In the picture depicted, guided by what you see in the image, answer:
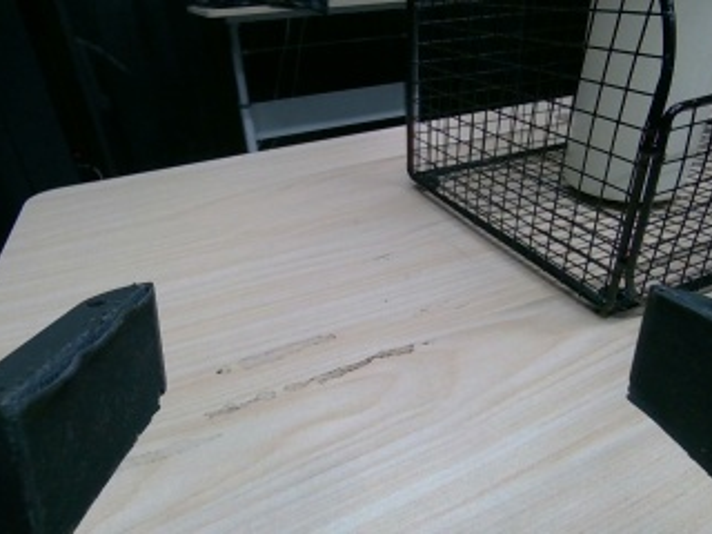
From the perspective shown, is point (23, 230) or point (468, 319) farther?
point (23, 230)

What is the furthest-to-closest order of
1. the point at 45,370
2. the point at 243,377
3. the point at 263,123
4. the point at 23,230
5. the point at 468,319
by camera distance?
the point at 263,123 > the point at 23,230 > the point at 468,319 > the point at 243,377 > the point at 45,370

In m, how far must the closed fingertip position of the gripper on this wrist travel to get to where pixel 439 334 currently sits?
0.132

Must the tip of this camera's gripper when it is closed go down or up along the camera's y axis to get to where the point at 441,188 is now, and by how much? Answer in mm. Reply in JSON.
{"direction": "up", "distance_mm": 71}

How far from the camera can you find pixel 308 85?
5.929 feet

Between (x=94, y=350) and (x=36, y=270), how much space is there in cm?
32.2

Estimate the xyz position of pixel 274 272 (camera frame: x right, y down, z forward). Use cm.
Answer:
(-5.1, 0.3, 30.3)

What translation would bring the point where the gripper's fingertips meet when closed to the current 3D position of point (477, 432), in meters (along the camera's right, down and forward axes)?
(0.038, 0.057, 0.073)

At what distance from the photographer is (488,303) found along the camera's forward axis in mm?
257

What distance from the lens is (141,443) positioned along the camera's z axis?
0.193 metres

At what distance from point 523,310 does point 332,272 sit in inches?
4.48

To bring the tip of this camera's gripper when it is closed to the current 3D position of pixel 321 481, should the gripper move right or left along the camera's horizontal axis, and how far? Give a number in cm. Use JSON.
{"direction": "left", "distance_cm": 2.2}

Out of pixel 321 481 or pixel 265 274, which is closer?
pixel 321 481

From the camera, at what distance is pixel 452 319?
9.78 inches

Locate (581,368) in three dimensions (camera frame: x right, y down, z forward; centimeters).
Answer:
(9.9, 4.4, 21.1)

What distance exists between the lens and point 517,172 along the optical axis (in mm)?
373

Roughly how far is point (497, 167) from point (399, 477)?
0.305 meters

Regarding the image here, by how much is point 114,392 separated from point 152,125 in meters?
1.699

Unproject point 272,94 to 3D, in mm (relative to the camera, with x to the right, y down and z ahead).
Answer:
(-306, -631, 1764)

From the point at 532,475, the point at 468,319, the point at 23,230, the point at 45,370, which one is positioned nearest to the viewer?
the point at 45,370

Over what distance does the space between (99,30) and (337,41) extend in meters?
0.794

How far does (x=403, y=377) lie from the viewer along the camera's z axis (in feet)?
0.707

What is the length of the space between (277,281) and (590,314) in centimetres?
17.4

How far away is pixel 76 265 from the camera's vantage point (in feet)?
1.081

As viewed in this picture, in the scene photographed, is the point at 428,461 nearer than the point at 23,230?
Yes

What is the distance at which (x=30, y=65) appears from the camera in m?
1.127

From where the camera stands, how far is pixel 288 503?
16.6 cm
